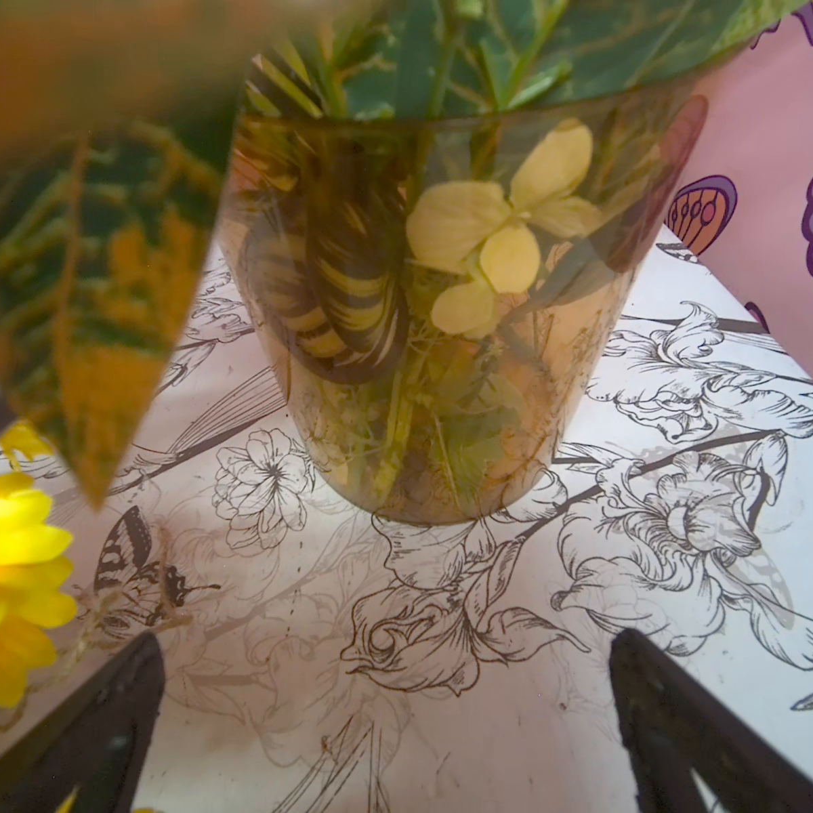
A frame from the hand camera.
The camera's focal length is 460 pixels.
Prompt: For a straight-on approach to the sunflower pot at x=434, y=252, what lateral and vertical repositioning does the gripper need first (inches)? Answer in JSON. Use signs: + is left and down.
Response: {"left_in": -0.4, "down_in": -2.7}

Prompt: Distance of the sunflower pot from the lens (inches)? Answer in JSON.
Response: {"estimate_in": 4.0}

